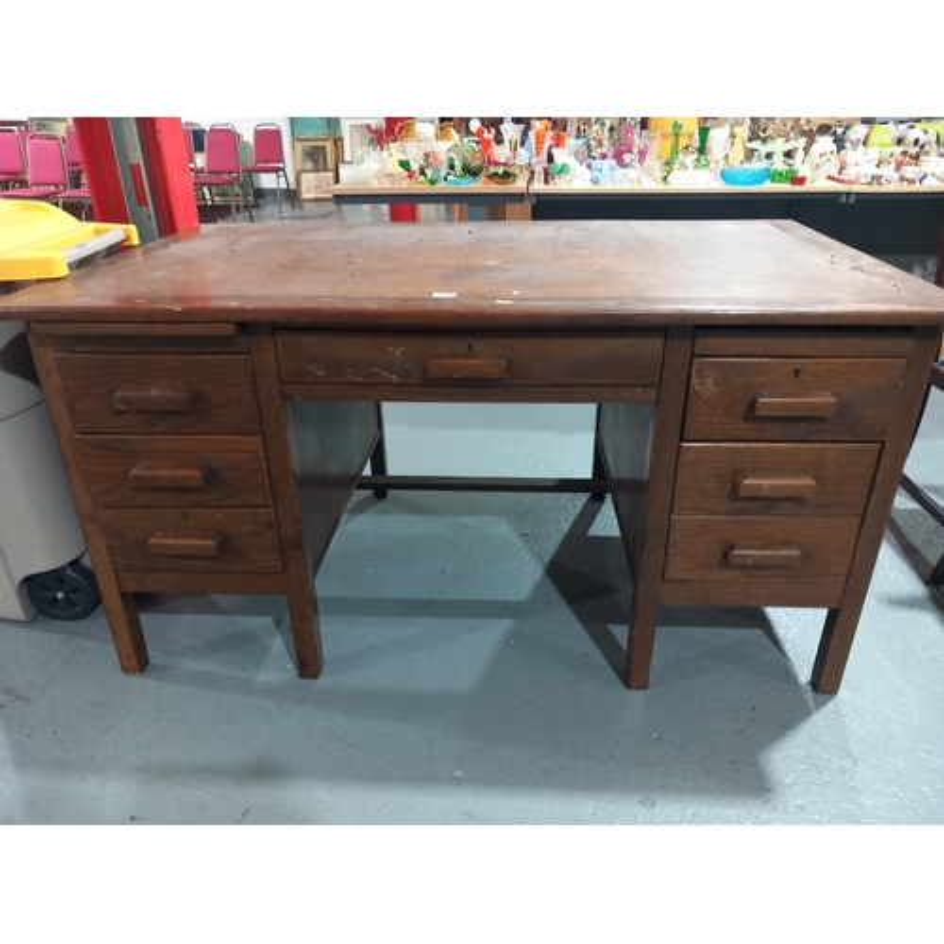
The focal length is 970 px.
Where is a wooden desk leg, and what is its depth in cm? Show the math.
Pixel: (656, 506)
Endpoints: (633, 688), (678, 329)
Apparent size = √((678 − 633)² + (688 − 329)²) = 362 px
Real size ≈ 66.2 cm
Depth = focal length × real size ÷ apparent size = 970 × 66.2 ÷ 362 = 177.4 cm
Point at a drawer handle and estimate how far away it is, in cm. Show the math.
Pixel: (153, 401)
Endpoints: (112, 401), (195, 401)
Apparent size = 195 − 112 = 83 px
Real size ≈ 14.7 cm
Depth = focal length × real size ÷ apparent size = 970 × 14.7 ÷ 83 = 171.8 cm
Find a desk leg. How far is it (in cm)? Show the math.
Pixel: (876, 518)
Endpoints: (824, 691), (933, 329)
Apparent size = √((933 − 824)² + (691 − 329)²) = 378 px
Real size ≈ 69.3 cm
Depth = focal length × real size ÷ apparent size = 970 × 69.3 ÷ 378 = 177.8 cm
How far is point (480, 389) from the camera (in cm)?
169.5
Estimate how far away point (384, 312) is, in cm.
160.8
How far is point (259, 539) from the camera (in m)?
1.858
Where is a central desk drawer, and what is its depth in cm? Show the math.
Pixel: (469, 357)
Endpoints: (280, 357), (661, 357)
Apparent size = 661 − 280 = 381 px
Real size ≈ 65.6 cm
Depth = focal length × real size ÷ apparent size = 970 × 65.6 ÷ 381 = 167.0 cm
